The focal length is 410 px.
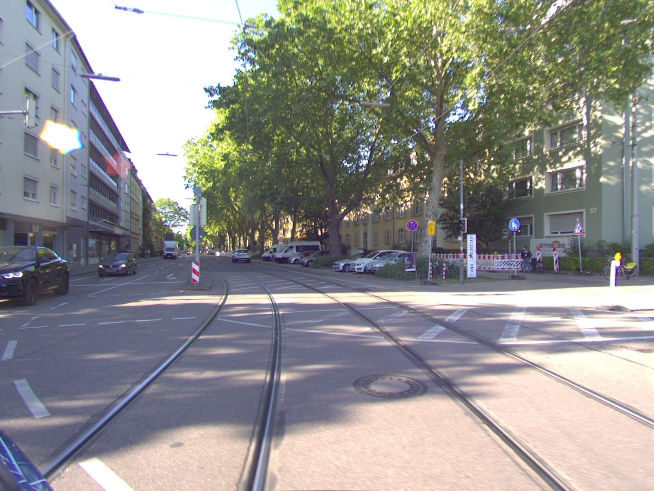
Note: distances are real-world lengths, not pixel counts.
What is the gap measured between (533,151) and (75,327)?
29828mm

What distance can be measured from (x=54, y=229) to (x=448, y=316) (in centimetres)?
2934

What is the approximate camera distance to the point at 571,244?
2544cm

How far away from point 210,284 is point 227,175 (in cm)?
4375

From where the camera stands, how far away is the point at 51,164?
29305 millimetres

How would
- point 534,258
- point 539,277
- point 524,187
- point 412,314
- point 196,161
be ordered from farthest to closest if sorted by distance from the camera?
point 196,161, point 524,187, point 534,258, point 539,277, point 412,314

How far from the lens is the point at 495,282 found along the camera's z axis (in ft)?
63.0

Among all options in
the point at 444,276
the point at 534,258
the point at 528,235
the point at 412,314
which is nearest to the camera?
the point at 412,314

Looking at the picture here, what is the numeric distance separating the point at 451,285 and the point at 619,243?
35.4 feet

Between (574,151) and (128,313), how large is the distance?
2723 centimetres

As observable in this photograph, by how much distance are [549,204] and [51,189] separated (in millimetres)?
34795

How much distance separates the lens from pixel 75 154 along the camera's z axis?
34469 millimetres

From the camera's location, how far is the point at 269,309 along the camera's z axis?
10904 millimetres

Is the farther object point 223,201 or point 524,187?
point 223,201

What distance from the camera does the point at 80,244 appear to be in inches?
1440

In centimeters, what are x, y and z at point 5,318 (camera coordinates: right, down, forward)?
(-804, 179, 1022)

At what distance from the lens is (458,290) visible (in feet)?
53.4

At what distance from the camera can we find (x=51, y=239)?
2916 centimetres

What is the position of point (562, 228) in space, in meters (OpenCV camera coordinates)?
(15.80, -1.10, 27.34)

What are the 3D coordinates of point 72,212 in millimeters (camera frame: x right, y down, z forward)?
(-21211, -2663, 33963)

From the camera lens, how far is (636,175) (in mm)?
20870

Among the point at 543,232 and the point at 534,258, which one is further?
the point at 543,232
